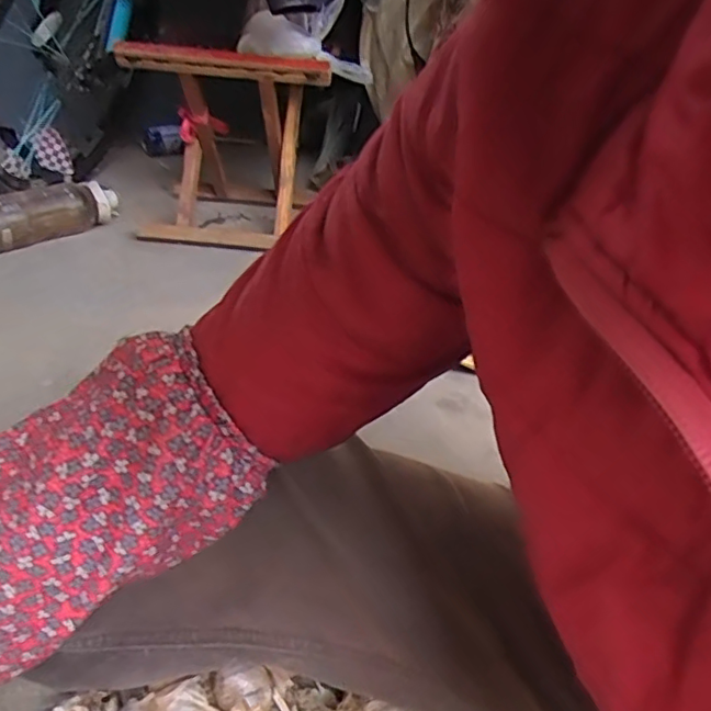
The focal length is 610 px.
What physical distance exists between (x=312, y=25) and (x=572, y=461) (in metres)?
0.975

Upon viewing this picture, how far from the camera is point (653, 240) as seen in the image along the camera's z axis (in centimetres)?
12.1

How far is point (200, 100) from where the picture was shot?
101.7 cm

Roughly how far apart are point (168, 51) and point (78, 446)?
82.3cm

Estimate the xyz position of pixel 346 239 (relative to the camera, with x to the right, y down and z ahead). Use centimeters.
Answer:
(-0.4, -4.7, 24.9)

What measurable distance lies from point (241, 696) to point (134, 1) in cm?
100.4

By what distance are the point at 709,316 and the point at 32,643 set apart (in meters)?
0.384

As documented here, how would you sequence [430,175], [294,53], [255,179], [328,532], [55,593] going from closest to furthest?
[430,175], [55,593], [328,532], [294,53], [255,179]

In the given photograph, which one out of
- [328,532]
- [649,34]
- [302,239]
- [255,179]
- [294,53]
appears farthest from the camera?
[255,179]

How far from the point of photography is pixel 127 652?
1.314 feet

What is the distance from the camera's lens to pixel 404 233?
22.6 centimetres

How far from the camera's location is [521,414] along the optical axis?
0.613ft

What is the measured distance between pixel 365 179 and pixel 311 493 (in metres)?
0.208

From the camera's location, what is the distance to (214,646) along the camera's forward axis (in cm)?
39.0

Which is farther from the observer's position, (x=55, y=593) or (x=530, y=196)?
(x=55, y=593)

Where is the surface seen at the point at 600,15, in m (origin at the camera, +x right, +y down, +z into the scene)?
(0.060, -0.083, 0.150)

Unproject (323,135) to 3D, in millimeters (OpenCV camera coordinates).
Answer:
(-77, -520, 1451)

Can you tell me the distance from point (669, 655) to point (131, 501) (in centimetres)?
24.7

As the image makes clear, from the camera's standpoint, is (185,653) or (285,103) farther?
(285,103)

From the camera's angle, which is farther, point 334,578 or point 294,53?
point 294,53

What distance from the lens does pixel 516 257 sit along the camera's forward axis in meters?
0.175

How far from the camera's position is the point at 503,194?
170mm

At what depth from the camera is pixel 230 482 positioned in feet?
1.073
